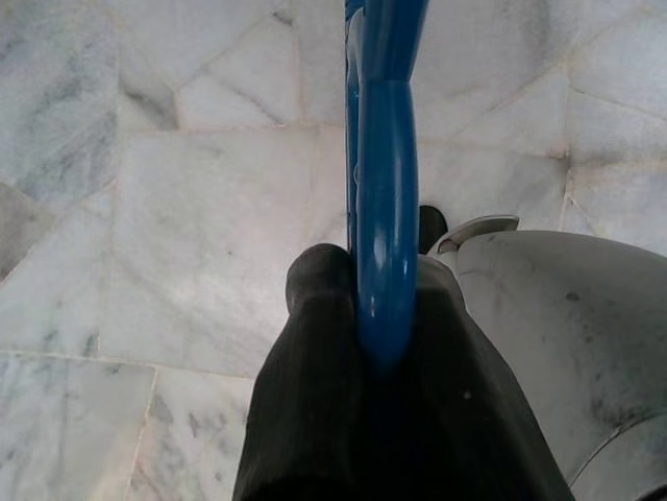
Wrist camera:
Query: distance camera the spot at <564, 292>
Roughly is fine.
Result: 0.15 m.
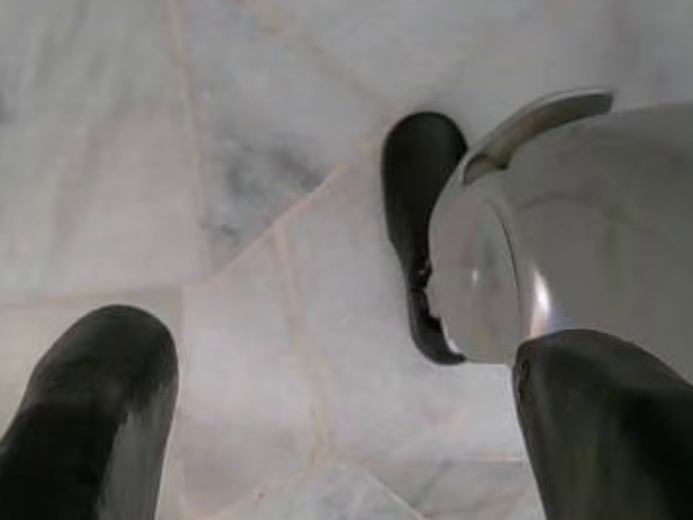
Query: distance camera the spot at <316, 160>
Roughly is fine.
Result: 0.62 m.
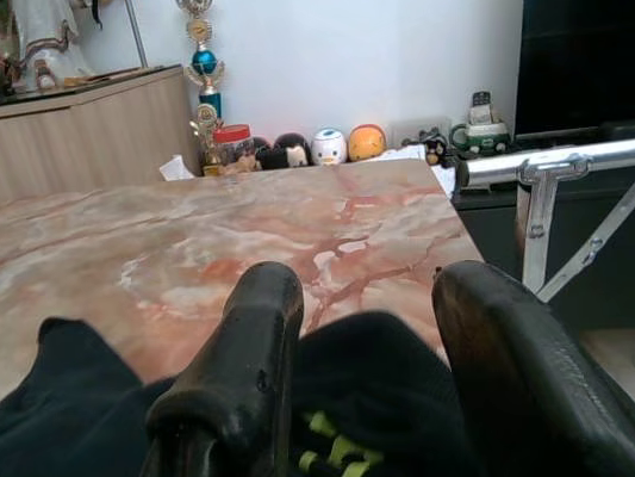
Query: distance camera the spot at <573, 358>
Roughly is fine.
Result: 0.07 m.
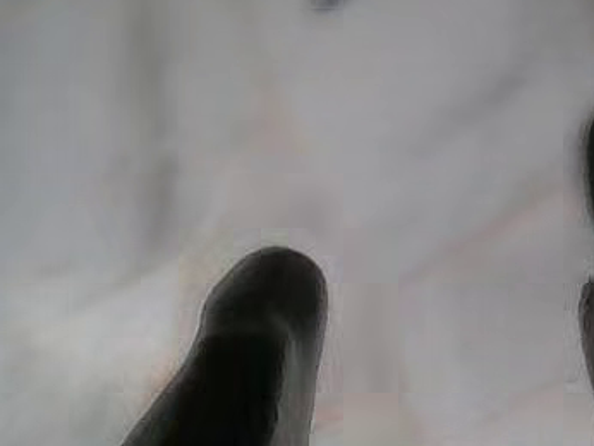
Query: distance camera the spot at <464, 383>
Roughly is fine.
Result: 0.63 m.
